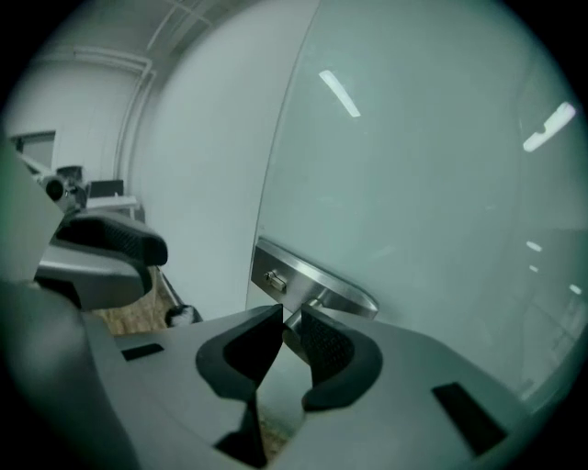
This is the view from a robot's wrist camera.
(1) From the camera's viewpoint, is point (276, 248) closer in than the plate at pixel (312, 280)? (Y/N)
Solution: N.
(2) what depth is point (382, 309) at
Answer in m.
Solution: Somewhere near 0.138 meters.
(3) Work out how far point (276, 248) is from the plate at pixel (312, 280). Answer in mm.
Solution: That's roughly 63 millimeters.
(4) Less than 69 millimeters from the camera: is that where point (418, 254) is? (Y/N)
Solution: N.
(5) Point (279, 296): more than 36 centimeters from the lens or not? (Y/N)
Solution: N.
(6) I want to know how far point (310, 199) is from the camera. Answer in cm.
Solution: That's 16.8 centimeters.
